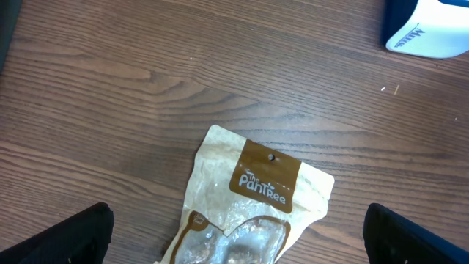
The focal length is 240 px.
- how far to the packet from the fingertips
Answer in cm. Leave out the unit.
= 17.8
